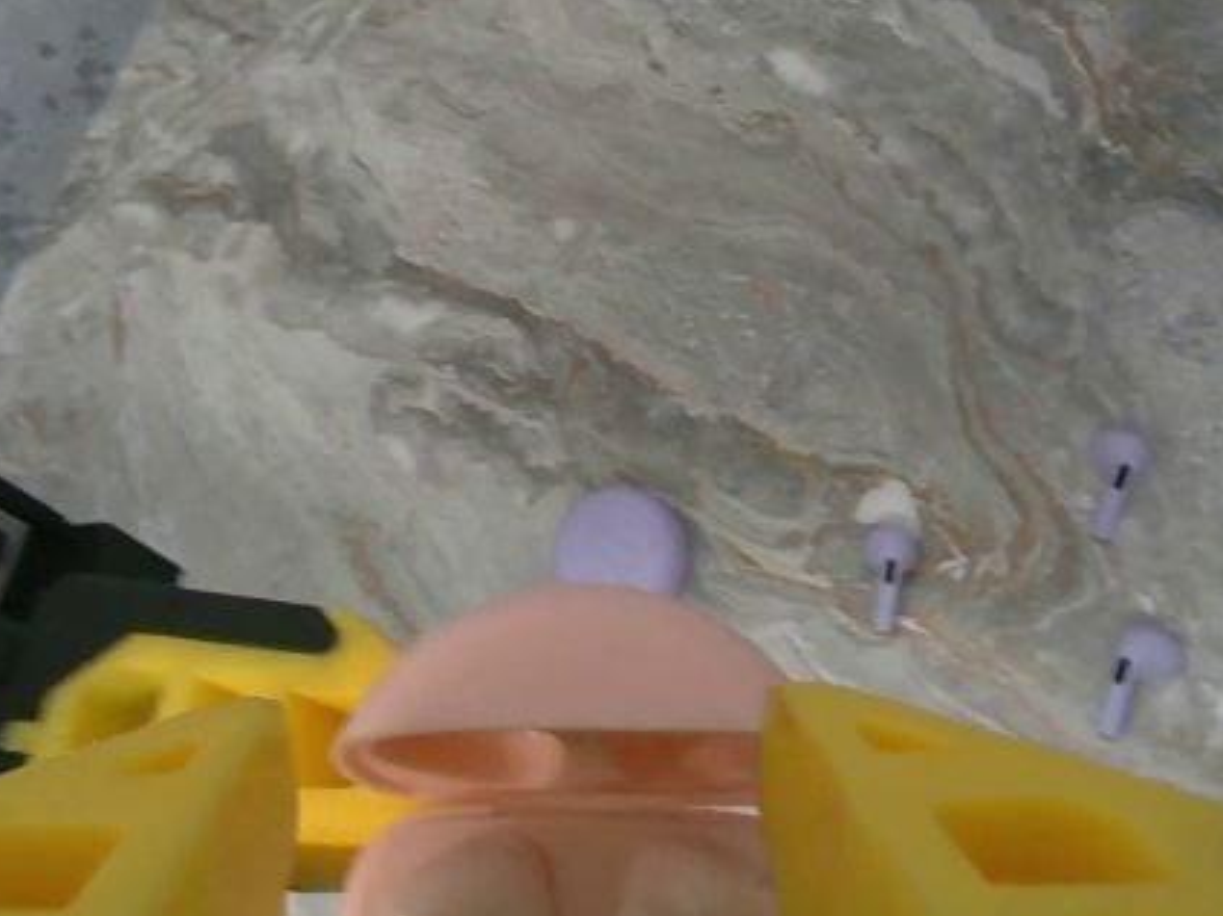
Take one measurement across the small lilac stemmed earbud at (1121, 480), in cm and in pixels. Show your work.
True span ≈ 2.7 cm
Opposite edges: (1121, 429), (1121, 518)
Apparent span = 518 - 429 = 89 px
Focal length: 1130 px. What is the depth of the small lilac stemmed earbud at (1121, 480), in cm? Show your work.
Distance from the camera = focal length * true span / apparent span = 1130 * 2.7 / 89 = 34.3 cm
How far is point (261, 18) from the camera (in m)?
0.644
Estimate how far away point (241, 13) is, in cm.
65.5
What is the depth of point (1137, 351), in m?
0.348
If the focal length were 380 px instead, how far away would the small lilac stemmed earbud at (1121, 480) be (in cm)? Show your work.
Distance from the camera = focal length * true span / apparent span = 380 * 2.7 / 89 = 11.5 cm
